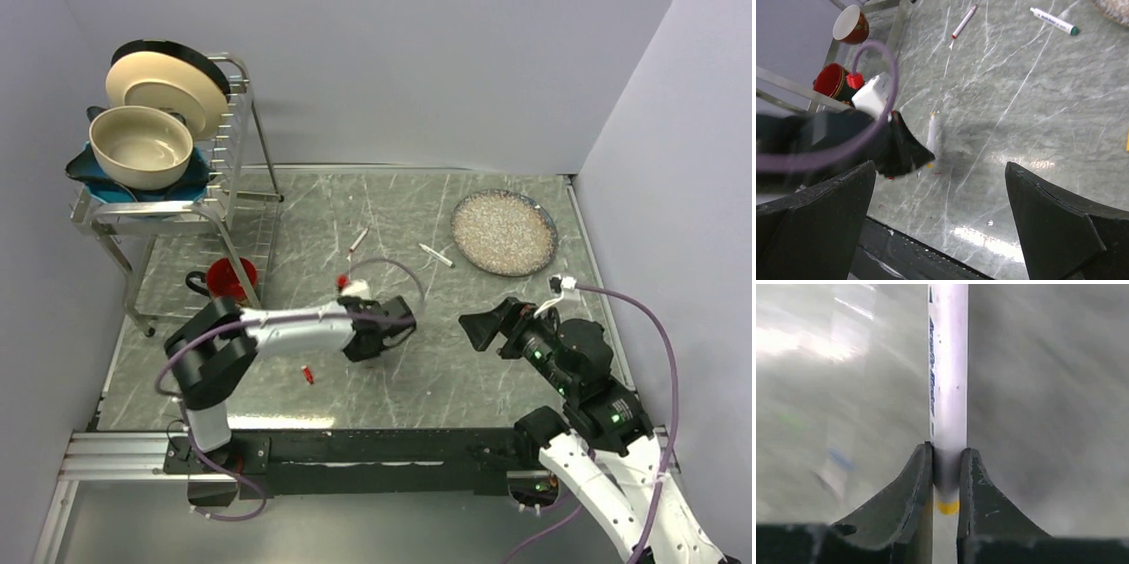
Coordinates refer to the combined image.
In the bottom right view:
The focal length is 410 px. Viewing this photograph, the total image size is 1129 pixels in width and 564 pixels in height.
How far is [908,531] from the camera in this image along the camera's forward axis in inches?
3.02

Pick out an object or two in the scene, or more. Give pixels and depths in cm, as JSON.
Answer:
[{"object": "white pen", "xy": [948, 344], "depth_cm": 12.4}]

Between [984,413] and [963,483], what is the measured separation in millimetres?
66

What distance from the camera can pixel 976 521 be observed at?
3.23 inches

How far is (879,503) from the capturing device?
0.094 meters

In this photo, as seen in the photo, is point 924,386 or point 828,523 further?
point 828,523

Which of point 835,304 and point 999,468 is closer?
point 835,304

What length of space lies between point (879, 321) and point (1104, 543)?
0.135 metres

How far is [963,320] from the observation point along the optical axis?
12.4 cm

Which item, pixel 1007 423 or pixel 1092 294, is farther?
pixel 1007 423

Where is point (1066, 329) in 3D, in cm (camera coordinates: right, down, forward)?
(4.9, -3.8, 15.6)

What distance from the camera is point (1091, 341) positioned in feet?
0.520

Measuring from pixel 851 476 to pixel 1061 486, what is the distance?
0.311ft

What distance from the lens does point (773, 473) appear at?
0.180m

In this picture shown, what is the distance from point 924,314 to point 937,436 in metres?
0.049

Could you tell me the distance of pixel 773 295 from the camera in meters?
0.150

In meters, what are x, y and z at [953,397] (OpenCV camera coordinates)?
(0.004, -0.009, 0.130)

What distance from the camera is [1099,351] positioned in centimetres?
16.0
